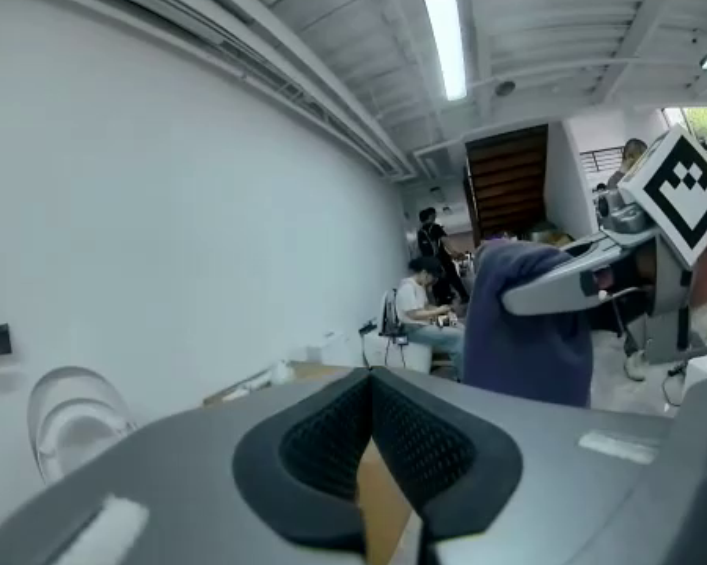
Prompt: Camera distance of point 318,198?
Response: The depth is 1.90 m.

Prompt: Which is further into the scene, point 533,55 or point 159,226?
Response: Point 533,55 is farther.

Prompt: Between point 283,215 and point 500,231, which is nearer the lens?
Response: Point 283,215 is nearer the lens.

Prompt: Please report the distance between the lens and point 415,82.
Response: 1.74 m from the camera.

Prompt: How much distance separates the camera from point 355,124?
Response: 1.93 m from the camera.

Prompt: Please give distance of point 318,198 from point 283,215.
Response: roughly 0.47 m

